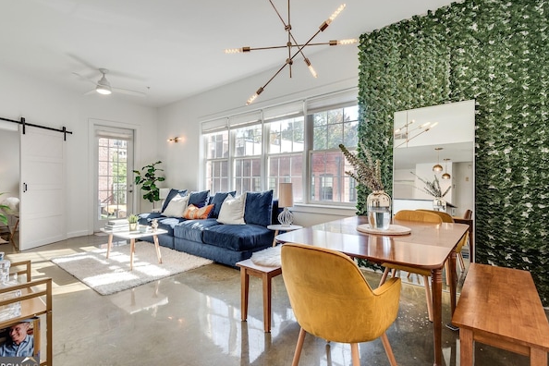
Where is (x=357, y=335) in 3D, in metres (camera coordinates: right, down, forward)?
(0.37, 0.68, 1.25)

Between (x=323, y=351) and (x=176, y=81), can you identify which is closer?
(x=323, y=351)

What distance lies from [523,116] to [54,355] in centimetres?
410

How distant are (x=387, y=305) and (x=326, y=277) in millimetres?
371

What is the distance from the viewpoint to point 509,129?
8.28 feet

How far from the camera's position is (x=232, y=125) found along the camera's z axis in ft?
16.9

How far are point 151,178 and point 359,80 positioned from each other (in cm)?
489

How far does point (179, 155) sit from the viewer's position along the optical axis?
6216mm

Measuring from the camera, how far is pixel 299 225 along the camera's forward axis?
413 cm

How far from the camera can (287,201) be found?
3.70 m

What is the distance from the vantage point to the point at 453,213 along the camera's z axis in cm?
282

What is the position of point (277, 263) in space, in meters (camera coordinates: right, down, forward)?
(0.03, 0.63, 2.17)

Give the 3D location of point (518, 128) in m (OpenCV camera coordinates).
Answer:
(2.22, -0.49, 2.48)

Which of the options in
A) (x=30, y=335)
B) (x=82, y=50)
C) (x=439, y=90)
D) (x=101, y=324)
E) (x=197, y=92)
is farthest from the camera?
(x=197, y=92)

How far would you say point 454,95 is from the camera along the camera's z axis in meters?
2.80

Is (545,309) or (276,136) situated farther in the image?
(276,136)

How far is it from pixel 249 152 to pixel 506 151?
362 centimetres

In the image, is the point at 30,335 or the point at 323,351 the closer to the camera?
the point at 30,335

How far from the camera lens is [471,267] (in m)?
1.97

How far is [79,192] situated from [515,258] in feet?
22.6

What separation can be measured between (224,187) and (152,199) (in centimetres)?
181

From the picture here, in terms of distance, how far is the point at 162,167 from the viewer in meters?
6.60

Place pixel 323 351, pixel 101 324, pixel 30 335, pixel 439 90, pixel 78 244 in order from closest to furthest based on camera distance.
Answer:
pixel 30 335 < pixel 323 351 < pixel 101 324 < pixel 439 90 < pixel 78 244
